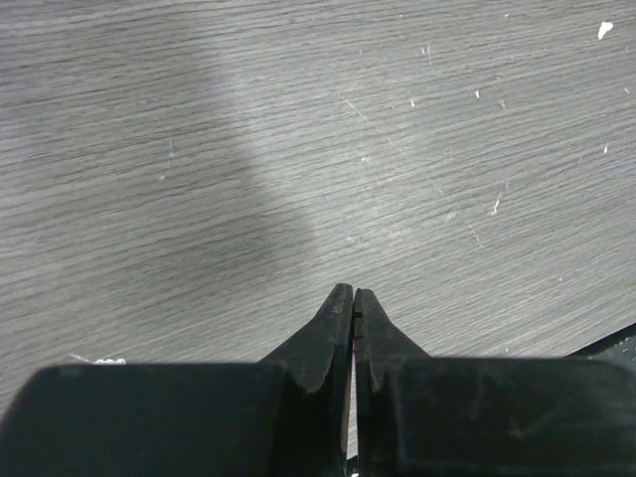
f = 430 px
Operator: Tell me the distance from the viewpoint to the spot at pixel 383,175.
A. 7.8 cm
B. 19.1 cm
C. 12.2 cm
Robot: B.
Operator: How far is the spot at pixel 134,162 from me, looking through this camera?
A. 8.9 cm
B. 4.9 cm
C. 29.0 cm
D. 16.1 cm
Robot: D.
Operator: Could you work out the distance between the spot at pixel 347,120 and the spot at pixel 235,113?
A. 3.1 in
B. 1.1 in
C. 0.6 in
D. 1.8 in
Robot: D.
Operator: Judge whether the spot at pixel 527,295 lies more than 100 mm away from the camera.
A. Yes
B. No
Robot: A.
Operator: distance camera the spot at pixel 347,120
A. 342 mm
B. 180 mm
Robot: B.
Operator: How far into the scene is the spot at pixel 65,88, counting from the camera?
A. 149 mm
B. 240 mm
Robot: A.
